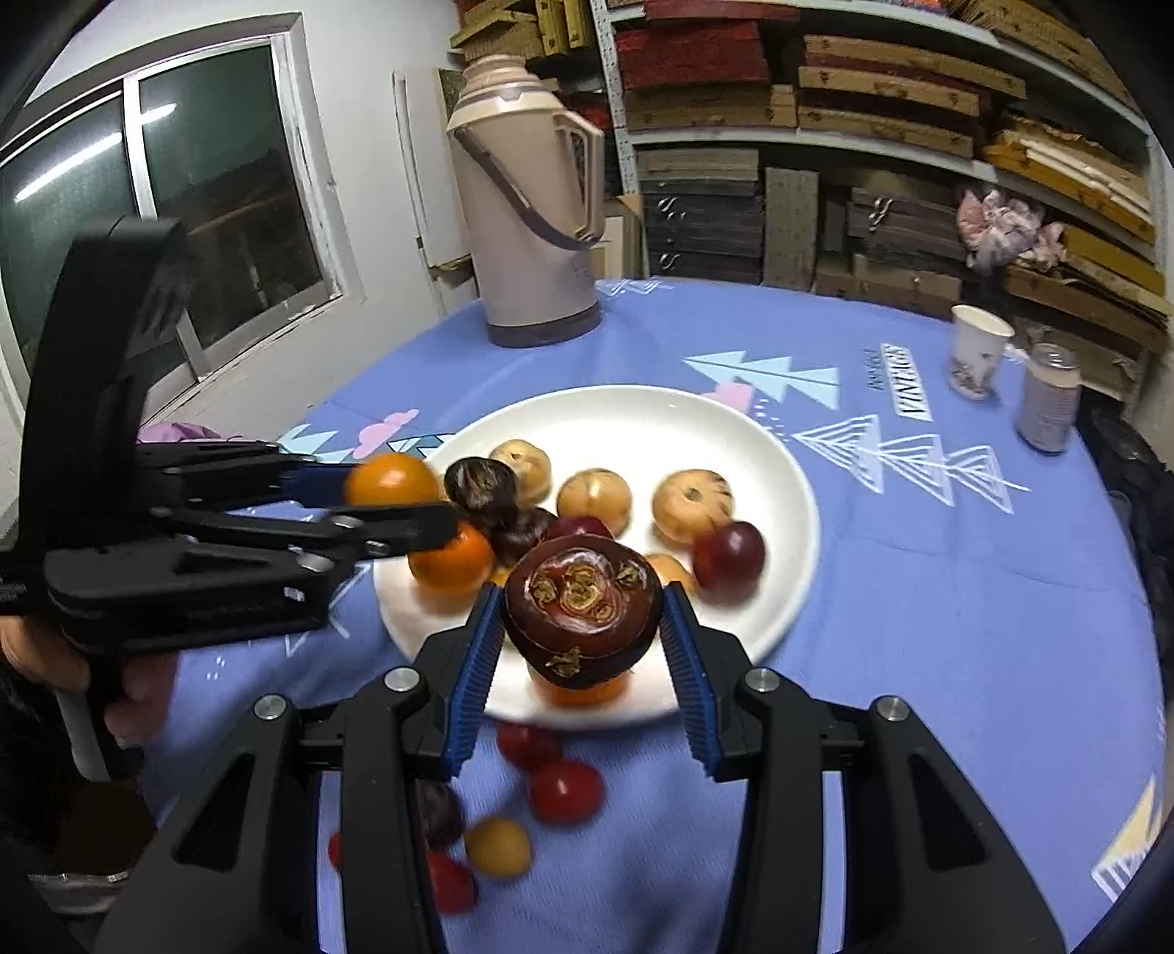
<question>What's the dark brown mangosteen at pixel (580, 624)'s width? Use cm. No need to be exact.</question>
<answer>4 cm</answer>
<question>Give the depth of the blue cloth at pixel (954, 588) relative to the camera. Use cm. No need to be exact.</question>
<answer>20 cm</answer>
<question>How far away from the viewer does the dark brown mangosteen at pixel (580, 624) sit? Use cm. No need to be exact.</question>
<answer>10 cm</answer>
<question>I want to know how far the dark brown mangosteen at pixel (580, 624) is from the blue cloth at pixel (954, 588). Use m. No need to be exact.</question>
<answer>0.24 m</answer>
